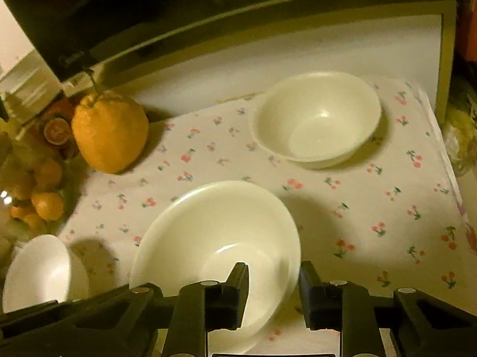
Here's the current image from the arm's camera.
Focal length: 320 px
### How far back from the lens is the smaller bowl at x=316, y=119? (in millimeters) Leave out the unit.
307

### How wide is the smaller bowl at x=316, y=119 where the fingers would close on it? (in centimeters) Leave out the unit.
11.4

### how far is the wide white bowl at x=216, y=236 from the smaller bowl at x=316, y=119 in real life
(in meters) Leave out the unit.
0.169

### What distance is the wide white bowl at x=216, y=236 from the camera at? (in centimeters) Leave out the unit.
19.9

